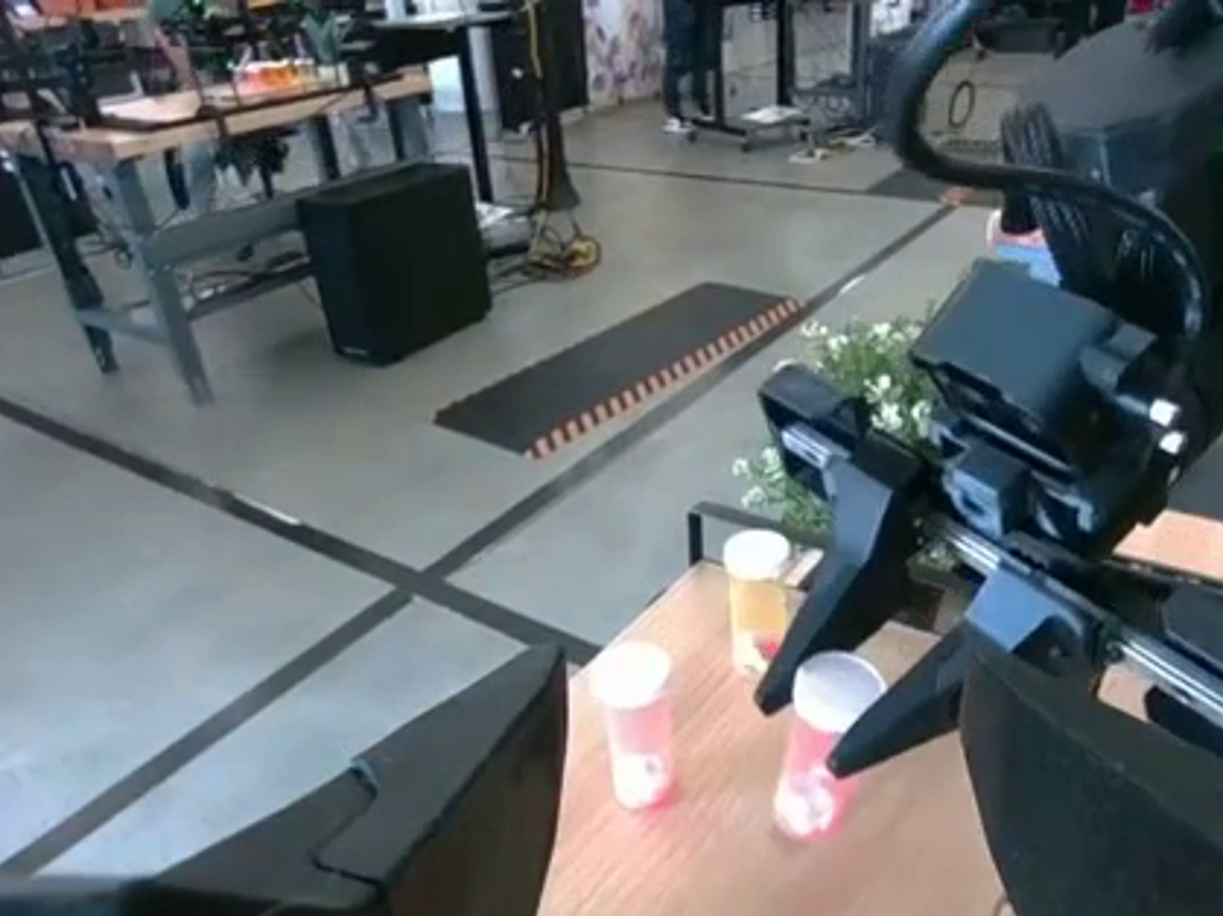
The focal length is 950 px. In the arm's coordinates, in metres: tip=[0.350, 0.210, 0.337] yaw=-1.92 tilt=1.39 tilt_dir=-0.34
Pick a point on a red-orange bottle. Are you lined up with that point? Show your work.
Red-orange bottle: at (815, 751)
Spot straight below the gripper: below the image
Error right in the image ≈ 0.016 m
Error up in the image ≈ 0.119 m
Image right, in the arm's axes = (cos(yaw), sin(yaw)) = (cos(-1.92), sin(-1.92)) = (-0.342, -0.940)
Image up, in the arm's axes = (-sin(yaw), cos(yaw)) = (0.940, -0.342)
Move = error right × image right + error up × image up = 0.016 × (-0.342, -0.940) + 0.119 × (0.940, -0.342) = (0.106, -0.056) m
New position = tip + move = (0.350, 0.210) + (0.106, -0.056) = (0.456, 0.154) m
Distance to move = √(0.106² + (-0.056)²) = 0.120 m
Lined up (within 0.02 m)? 0.120 ≥ 0.02, so no
